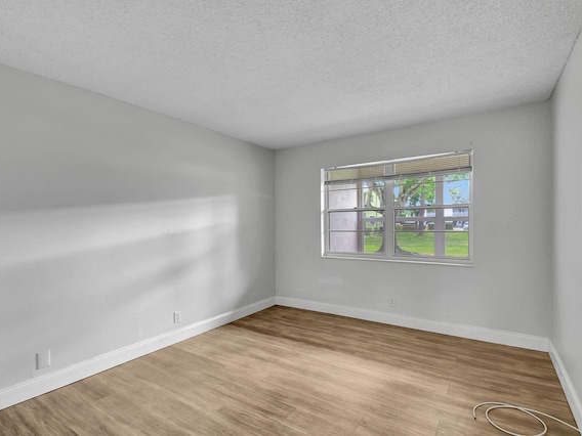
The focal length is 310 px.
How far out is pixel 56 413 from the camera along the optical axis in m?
2.21

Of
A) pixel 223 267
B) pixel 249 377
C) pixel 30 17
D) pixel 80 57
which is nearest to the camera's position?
pixel 30 17

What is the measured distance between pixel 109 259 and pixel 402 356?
3.00 m

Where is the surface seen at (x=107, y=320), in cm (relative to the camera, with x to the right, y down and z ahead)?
(-172, 96, 291)

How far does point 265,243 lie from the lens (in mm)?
4961

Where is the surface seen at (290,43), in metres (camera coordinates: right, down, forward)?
(0.00, -1.17, 2.08)

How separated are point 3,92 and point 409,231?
167 inches

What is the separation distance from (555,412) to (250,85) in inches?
133

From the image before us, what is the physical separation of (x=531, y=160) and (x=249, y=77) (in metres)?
2.95

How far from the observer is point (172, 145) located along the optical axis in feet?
11.6

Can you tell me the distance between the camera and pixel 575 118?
2.17m

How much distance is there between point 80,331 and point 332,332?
2636 mm

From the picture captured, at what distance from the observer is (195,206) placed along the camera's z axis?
3.80 meters

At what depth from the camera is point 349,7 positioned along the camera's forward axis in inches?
68.0

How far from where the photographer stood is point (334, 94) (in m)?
2.94

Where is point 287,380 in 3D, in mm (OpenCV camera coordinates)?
(-33, 1393, 2680)

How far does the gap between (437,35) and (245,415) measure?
285 centimetres

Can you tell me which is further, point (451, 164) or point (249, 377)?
point (451, 164)

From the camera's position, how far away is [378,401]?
2347mm

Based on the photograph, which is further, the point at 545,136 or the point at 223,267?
the point at 223,267

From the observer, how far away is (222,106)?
10.6 feet

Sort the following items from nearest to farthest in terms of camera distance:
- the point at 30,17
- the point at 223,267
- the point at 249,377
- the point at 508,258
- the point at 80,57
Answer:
1. the point at 30,17
2. the point at 80,57
3. the point at 249,377
4. the point at 508,258
5. the point at 223,267

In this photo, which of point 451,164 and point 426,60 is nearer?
point 426,60
